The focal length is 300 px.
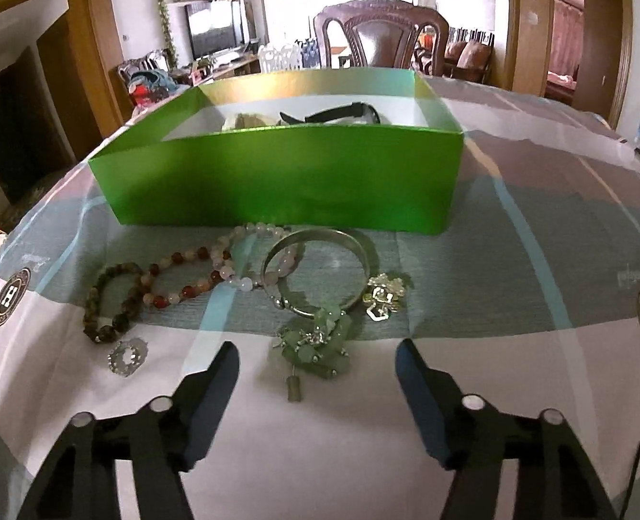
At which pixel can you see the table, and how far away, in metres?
(537,245), 0.174 metres

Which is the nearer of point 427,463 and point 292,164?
point 427,463

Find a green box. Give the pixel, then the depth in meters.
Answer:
(284,183), 0.175 meters

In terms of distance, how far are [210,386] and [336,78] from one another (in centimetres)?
32.8

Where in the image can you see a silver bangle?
[319,270]

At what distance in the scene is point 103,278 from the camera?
0.179m

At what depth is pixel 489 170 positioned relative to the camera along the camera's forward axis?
24.5 cm

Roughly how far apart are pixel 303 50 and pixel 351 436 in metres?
5.108

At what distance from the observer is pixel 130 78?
7.009 ft

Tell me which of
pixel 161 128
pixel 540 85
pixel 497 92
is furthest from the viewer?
pixel 540 85

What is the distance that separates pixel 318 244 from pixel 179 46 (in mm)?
4291

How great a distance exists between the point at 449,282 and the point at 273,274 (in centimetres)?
10.3

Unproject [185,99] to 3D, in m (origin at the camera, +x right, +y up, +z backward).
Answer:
(-0.162, 0.196, -0.294)

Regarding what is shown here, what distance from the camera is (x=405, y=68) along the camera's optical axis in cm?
79.2

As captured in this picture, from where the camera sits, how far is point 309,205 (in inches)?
7.28

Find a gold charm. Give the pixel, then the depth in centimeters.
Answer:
(381, 296), 14.7 centimeters

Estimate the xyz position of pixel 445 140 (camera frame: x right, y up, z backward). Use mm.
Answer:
(66, 63, -137)

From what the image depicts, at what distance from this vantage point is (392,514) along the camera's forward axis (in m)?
0.082

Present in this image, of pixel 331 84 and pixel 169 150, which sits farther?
pixel 331 84

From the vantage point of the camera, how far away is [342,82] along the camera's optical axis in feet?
0.965

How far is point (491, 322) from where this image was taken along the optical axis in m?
0.138
